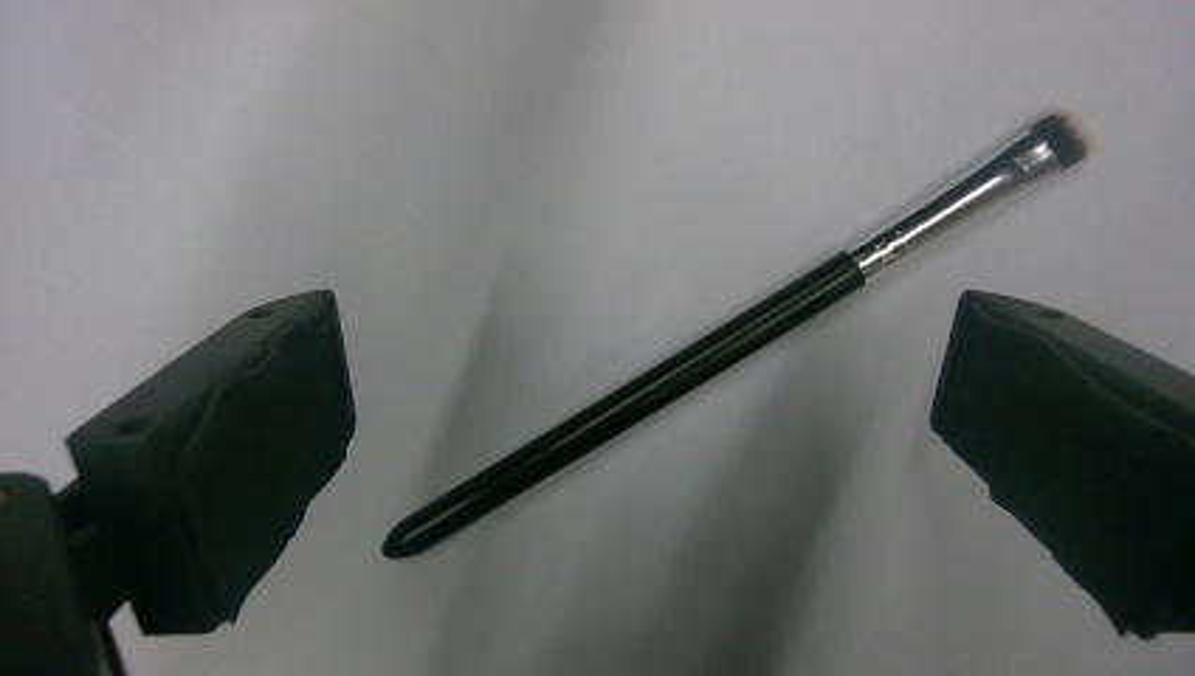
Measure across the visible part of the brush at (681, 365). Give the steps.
Physical size ≈ 15.4 cm
Opposite edges: (385, 543), (1072, 132)
Apparent size = sqrt((1072 - 385)^2 + (543 - 132)^2) = 801 px
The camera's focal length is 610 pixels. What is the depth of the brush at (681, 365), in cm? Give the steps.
Distance = focal length * physical size / apparent size = 610 * 15.4 / 801 = 11.7 cm
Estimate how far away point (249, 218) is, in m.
0.125
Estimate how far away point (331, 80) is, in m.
0.123
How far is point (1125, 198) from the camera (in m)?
0.114
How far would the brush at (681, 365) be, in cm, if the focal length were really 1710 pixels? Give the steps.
Distance = focal length * physical size / apparent size = 1710 * 15.4 / 801 = 32.9 cm
